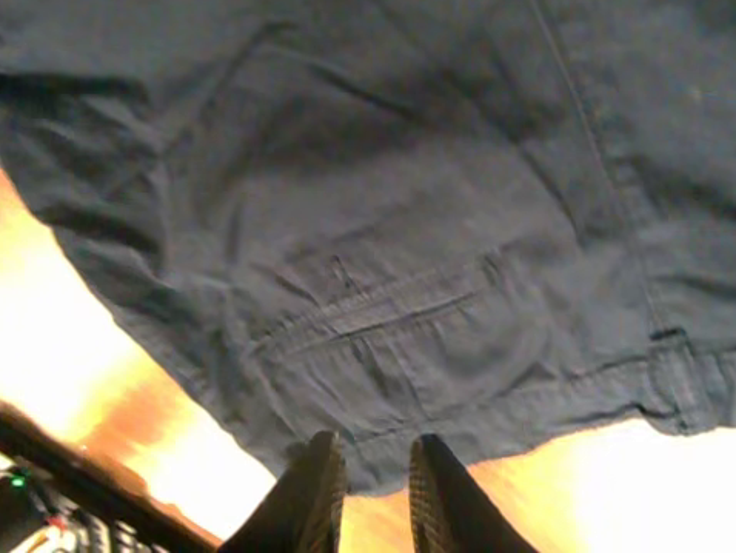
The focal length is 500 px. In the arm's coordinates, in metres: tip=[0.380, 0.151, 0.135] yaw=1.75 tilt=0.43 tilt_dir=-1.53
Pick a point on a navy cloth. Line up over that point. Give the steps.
Navy cloth: at (476, 221)
Going straight down, the gripper lands at: (513, 245)
Error right in the picture ≈ -0.017 m
Error up in the picture ≈ 0.009 m
Picture right, in the arm's axes = (cos(yaw), sin(yaw)) = (cos(1.75), sin(1.75)) = (-0.178, 0.984)
Picture up, in the arm's axes = (-sin(yaw), cos(yaw)) = (-0.984, -0.178)
Move = error right × picture right + error up × picture up = -0.017 × (-0.178, 0.984) + 0.009 × (-0.984, -0.178) = (-0.006, -0.018) m
Target = tip + move = (0.380, 0.151) + (-0.006, -0.018) = (0.374, 0.133) m
Distance to move = √((-0.006)² + (-0.018)²) = 0.019 m
Lined up before the move (within 0.02 m)? 0.019 < 0.02, so yes
